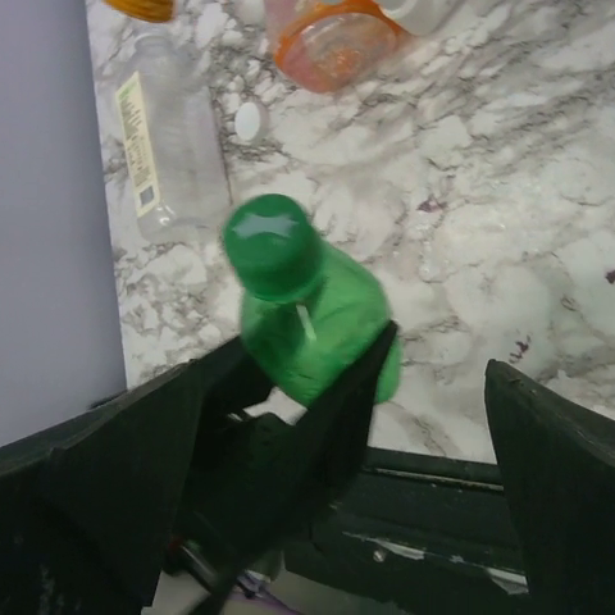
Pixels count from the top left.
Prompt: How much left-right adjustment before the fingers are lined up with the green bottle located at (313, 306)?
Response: left 12 millimetres

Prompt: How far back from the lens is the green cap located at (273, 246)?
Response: about 153 millimetres

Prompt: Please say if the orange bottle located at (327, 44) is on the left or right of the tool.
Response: left

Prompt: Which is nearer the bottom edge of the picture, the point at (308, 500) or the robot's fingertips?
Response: the point at (308, 500)

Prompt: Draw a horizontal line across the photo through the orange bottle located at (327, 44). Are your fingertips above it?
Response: no

